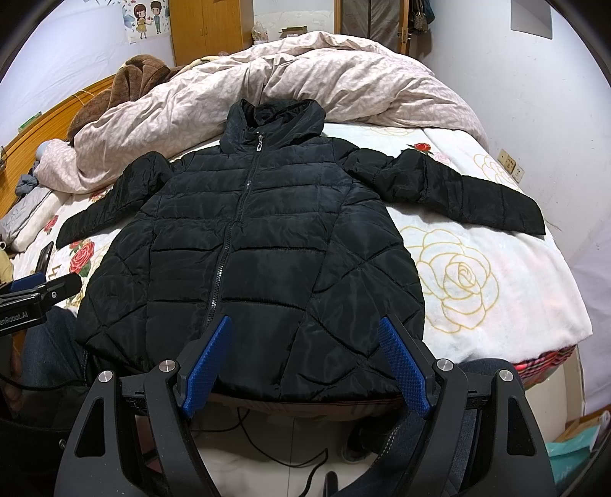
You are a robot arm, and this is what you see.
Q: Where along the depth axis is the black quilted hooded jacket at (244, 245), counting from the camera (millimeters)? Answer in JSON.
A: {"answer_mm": 319}
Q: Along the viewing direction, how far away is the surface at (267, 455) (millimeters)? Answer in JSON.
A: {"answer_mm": 307}
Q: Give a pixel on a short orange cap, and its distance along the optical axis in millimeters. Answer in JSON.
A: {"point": null, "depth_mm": null}
